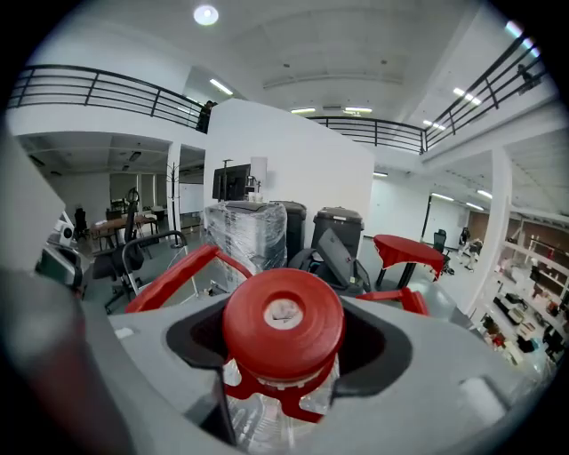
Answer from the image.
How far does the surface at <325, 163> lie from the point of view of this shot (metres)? 2.078 m.
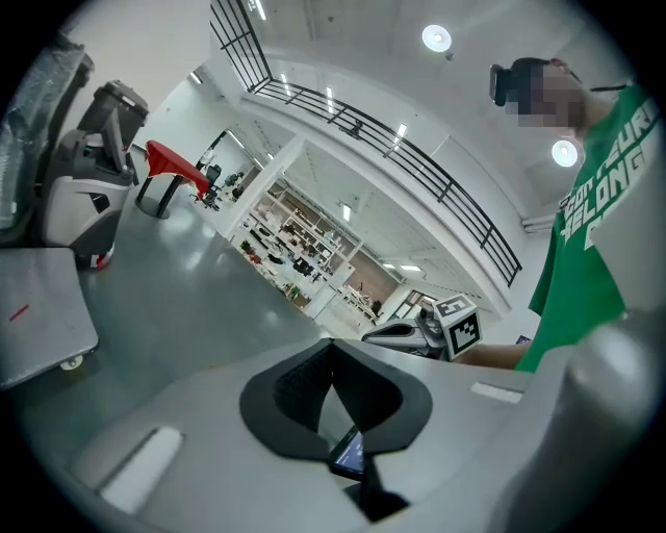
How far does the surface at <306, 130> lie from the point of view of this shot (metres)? 2.332 m.
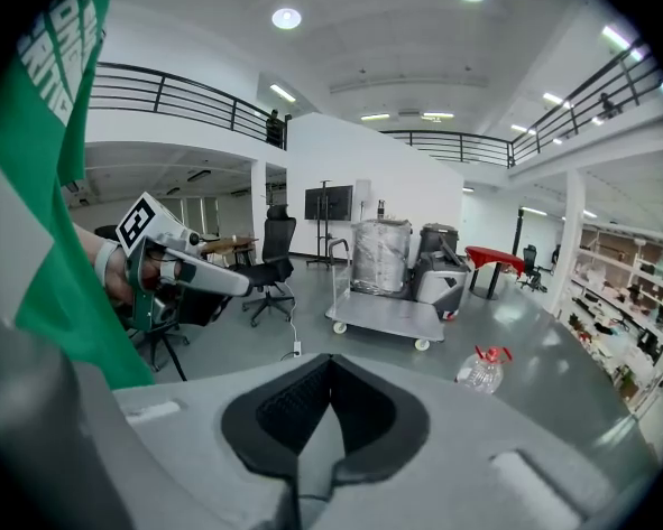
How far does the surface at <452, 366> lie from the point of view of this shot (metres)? 1.103 m.
